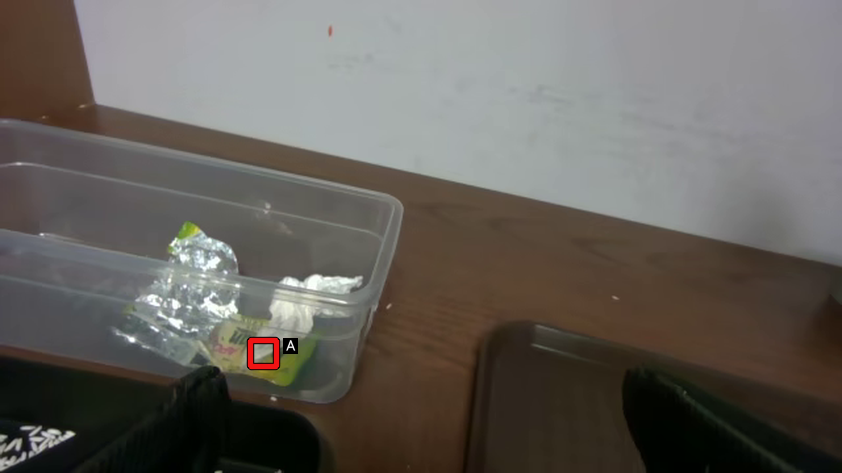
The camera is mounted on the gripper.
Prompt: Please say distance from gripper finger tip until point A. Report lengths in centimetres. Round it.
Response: 20

